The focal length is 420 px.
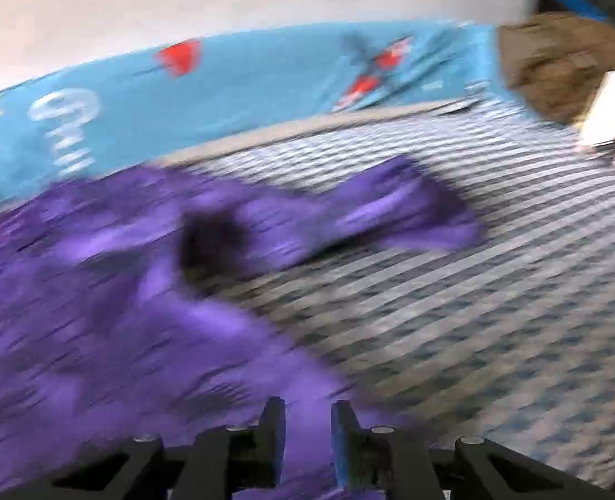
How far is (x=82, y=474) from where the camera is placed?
6.6 cm

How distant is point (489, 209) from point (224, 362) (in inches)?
11.74

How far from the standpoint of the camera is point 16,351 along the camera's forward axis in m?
0.26

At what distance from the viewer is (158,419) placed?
0.21m

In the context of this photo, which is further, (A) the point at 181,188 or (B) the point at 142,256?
(A) the point at 181,188

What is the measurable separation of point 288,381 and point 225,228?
0.17 m

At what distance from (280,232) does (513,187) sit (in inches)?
11.09

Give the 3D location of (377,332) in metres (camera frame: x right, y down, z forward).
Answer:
(0.045, 0.052, 0.263)

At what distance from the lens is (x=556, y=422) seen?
0.19 meters

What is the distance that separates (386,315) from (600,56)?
0.54 m

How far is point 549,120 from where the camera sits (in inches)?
22.12

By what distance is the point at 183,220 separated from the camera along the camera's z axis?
0.34 metres

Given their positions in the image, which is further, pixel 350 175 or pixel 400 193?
pixel 350 175

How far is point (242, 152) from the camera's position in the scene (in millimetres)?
559

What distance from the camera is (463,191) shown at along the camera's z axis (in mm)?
431

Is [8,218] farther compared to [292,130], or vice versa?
[292,130]

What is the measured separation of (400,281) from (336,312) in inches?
2.28

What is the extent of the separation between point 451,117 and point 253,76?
340 millimetres

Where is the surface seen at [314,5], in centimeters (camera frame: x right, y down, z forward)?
(1.3, -45.3, 68.3)

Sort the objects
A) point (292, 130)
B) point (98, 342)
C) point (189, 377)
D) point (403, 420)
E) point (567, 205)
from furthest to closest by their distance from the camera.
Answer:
point (292, 130) → point (567, 205) → point (98, 342) → point (189, 377) → point (403, 420)

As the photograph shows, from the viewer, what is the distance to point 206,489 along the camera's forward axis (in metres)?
0.06

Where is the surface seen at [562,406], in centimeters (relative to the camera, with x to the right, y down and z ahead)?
(15.0, 8.5, 20.1)

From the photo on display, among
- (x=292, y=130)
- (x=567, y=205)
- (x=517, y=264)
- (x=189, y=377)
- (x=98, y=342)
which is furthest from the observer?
(x=292, y=130)
